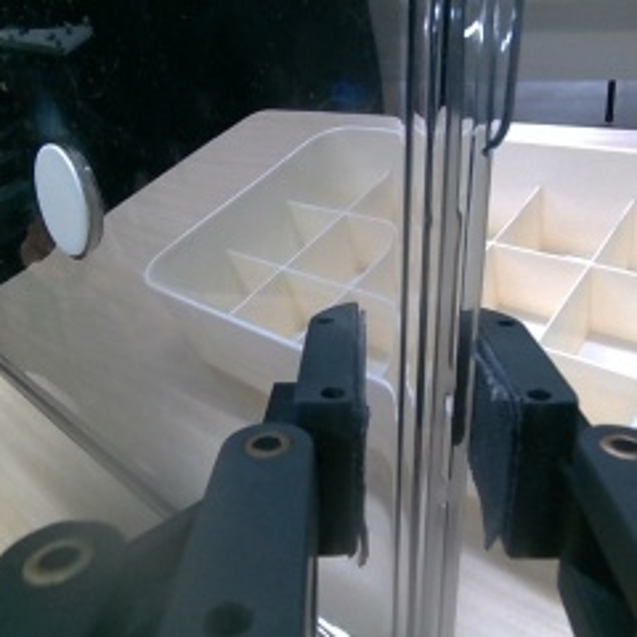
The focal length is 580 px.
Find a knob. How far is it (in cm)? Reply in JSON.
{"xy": [67, 200], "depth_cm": 21.4}
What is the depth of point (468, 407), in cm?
8.9
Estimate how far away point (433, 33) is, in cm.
7.0
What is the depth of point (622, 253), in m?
0.34
